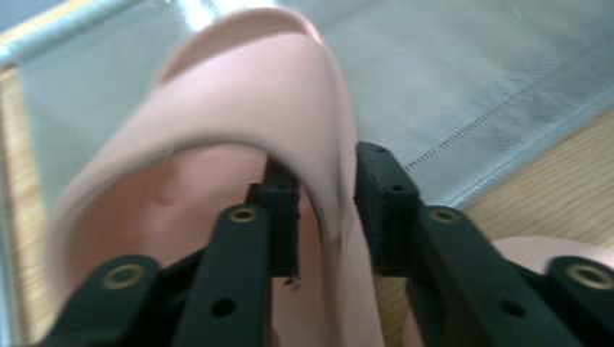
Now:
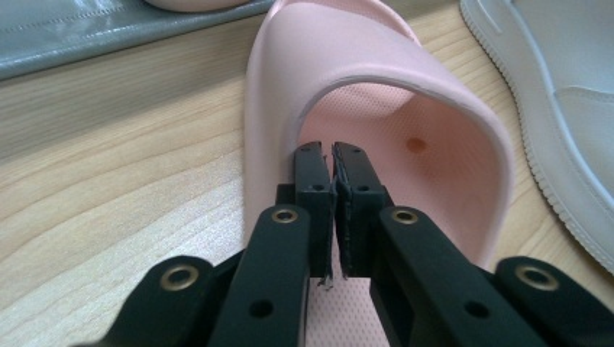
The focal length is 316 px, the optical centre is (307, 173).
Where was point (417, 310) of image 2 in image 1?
on the gripper
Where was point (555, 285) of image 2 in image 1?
on the gripper
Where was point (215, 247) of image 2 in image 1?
out of view
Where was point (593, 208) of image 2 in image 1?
out of view
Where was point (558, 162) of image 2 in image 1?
out of view
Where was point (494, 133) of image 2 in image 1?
moved
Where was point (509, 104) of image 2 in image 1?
out of view
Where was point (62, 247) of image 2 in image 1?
out of view
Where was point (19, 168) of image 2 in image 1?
out of view
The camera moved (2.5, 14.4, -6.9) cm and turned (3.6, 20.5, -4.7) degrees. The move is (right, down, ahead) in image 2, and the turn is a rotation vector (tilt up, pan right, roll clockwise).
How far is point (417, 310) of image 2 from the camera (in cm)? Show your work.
Match in image 1: it moves with the camera, so can't triangulate
Depth by eye ≈ 5.5 cm
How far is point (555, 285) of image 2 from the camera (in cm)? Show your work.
Match in image 1: it moves with the camera, so can't triangulate
Depth by eye ≈ 5.5 cm
